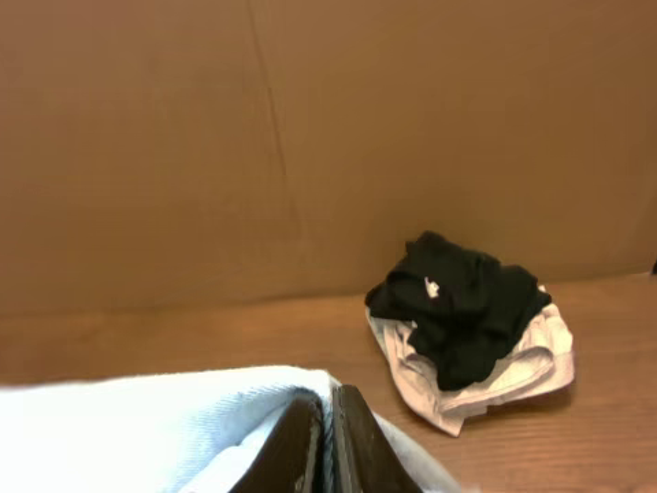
How much is the distance from the spot at pixel (275, 158) to the spot at pixel (646, 338)? I need it in inches. Write numbers in words. Answer: Twenty-six inches
Depth estimate for the spot at pixel (275, 158), please. I need it in inches. Write numbers in words. Answer: Twenty-seven inches
When you look at this photo, can you tell me which of the two, the spot at pixel (533, 351) or the spot at pixel (274, 312), is positioned farther away from the camera that took it? Answer: The spot at pixel (274, 312)
Need to know the nearer one: the spot at pixel (646, 338) or the spot at pixel (519, 66). Answer: The spot at pixel (519, 66)
